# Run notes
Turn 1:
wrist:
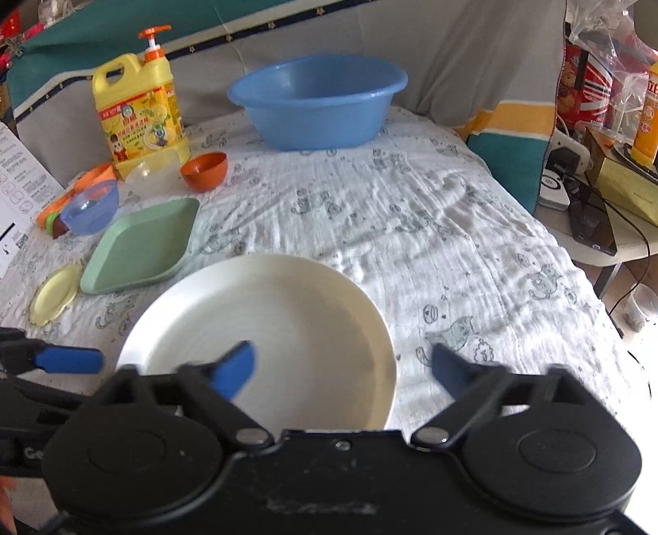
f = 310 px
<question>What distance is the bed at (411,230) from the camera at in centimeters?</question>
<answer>27.4 centimeters or so.</answer>
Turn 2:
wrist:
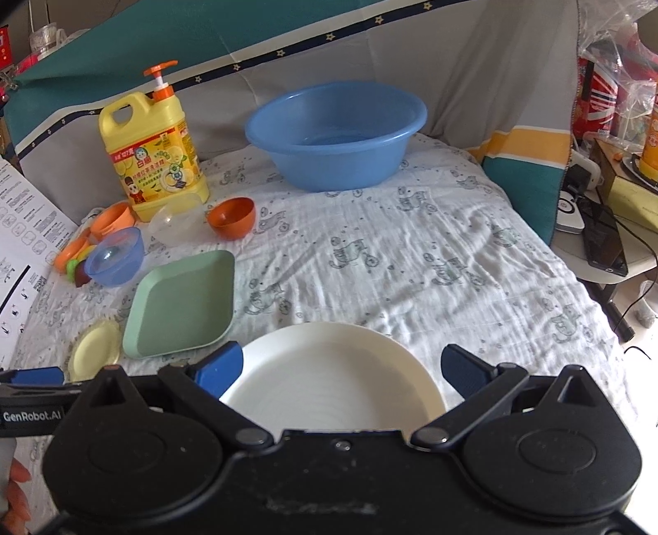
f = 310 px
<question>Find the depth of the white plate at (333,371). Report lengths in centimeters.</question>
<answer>It's roughly 23.6 centimeters from the lens.</answer>
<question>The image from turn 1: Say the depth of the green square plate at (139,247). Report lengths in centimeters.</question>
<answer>Around 30.4 centimeters.</answer>
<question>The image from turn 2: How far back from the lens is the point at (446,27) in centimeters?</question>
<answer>It's 38.6 centimeters away.</answer>
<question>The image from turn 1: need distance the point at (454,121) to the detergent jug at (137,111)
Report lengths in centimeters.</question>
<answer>About 57.1 centimeters.</answer>
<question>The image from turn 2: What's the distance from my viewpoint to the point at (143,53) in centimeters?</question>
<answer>Around 41.8 centimeters.</answer>
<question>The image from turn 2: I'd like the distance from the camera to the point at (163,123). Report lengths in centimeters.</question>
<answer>Estimated at 37.7 centimeters.</answer>
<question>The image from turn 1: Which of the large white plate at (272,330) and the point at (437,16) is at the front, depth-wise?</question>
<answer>Pretty sure it's the large white plate at (272,330).</answer>
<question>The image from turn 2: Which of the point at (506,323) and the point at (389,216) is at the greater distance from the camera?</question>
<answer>The point at (389,216), by depth.</answer>
